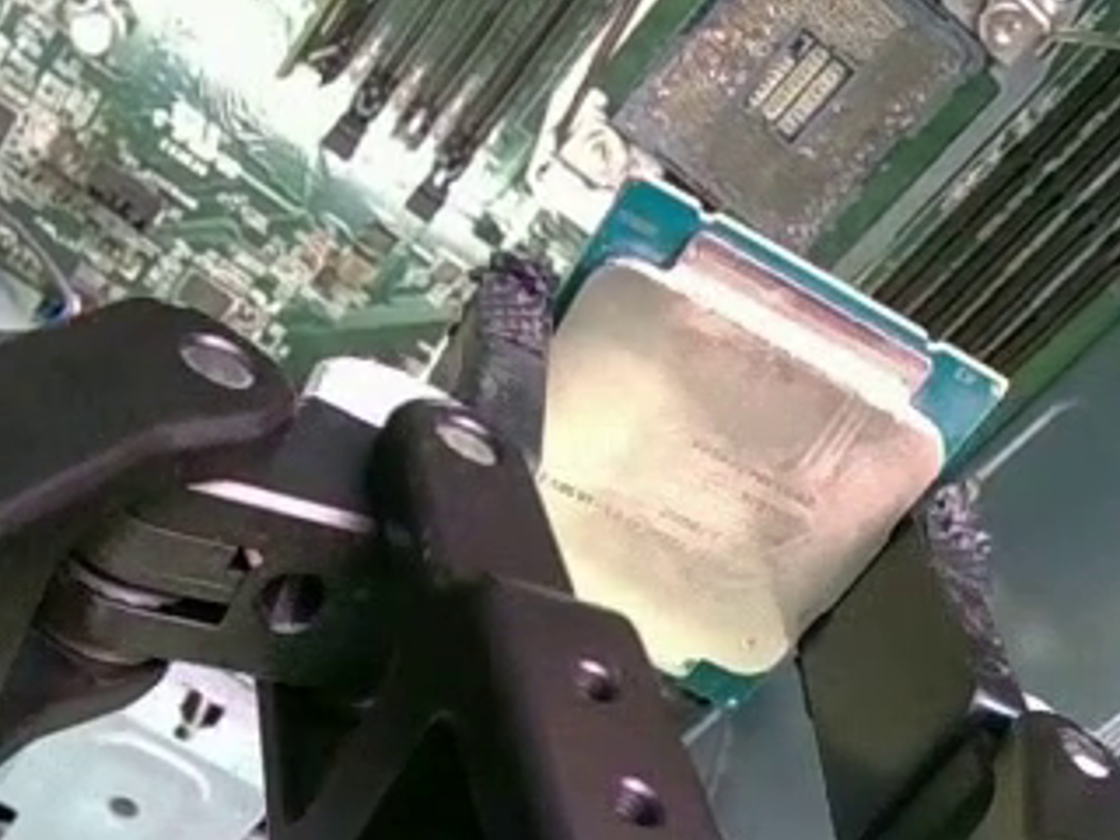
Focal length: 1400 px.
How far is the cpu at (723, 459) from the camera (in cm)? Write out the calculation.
Real size ≈ 4.2 cm
Endpoints: (547, 352), (875, 553)
Size in the image = √((875 − 547)² + (553 − 352)²) = 385 px
Depth = focal length × real size / size in the image = 1400 × 4.2 / 385 = 15.3 cm
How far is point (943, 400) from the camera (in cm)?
14.4
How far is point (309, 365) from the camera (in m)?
0.325
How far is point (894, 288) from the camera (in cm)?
30.5
